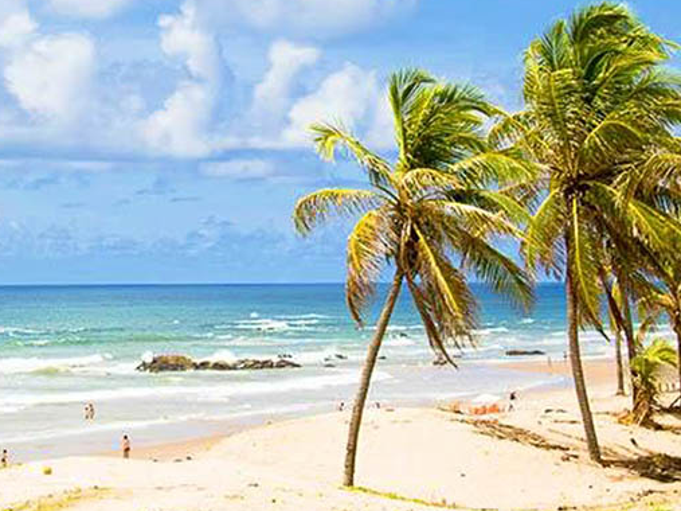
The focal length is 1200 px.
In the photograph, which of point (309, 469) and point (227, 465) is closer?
point (227, 465)

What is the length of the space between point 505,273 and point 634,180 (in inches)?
126

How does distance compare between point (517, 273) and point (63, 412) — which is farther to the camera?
point (63, 412)

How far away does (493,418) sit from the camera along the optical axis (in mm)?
32211

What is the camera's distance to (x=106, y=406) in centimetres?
5556

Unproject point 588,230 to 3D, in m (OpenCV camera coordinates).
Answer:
(5.14, -0.53, 25.33)

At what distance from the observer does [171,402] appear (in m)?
57.8

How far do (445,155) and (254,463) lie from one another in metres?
10.8

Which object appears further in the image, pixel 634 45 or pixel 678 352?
pixel 678 352

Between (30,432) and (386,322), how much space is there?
2720 centimetres

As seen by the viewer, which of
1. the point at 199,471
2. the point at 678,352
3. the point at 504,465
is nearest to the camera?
the point at 199,471

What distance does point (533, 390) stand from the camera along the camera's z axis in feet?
203

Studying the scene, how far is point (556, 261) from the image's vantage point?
26740 millimetres

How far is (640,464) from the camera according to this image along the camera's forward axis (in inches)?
1064

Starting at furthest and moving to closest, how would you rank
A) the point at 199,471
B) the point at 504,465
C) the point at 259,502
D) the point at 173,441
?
the point at 173,441
the point at 504,465
the point at 199,471
the point at 259,502

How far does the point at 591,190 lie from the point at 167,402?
1460 inches

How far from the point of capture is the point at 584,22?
2488 centimetres

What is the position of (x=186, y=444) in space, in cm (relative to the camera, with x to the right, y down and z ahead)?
(-537, 653, 4161)

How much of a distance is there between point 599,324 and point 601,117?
13.6 feet

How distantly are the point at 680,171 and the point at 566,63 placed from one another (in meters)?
4.51

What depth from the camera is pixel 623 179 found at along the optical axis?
76.5ft

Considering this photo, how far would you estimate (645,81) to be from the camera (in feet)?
81.0

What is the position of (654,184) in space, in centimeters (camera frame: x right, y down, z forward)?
(619, -141, 2416)
